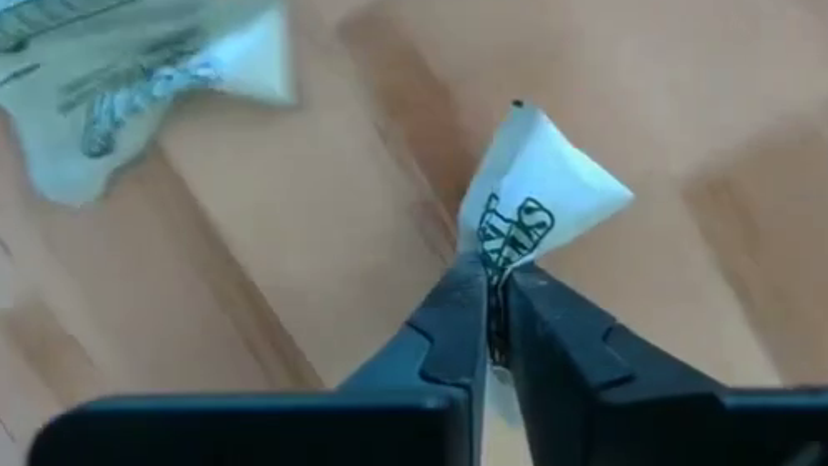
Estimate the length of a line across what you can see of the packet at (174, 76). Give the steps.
Real size ≈ 5.7 cm
Endpoints: (24, 149), (285, 23)
Size in the image = sqrt((285 - 24)^2 + (149 - 23)^2) = 290 px
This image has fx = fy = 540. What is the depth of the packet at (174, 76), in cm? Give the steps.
Distance from the camera = focal length * real size / size in the image = 540 * 5.7 / 290 = 10.6 cm
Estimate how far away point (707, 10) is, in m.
0.101
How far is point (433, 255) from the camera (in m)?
0.112
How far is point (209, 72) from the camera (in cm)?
9.9
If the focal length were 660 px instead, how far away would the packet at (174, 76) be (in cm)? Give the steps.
Distance from the camera = focal length * real size / size in the image = 660 * 5.7 / 290 = 13.0 cm
